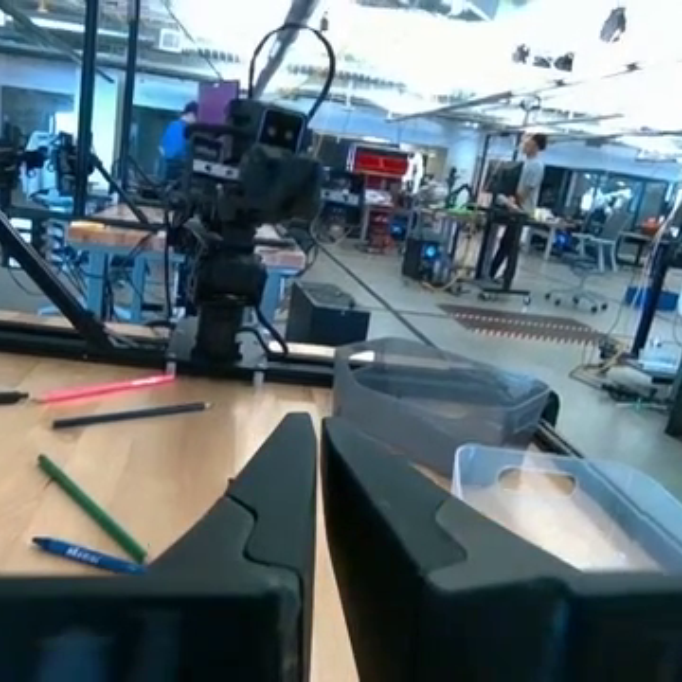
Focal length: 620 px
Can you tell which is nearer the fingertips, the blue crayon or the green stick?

The blue crayon is nearer.

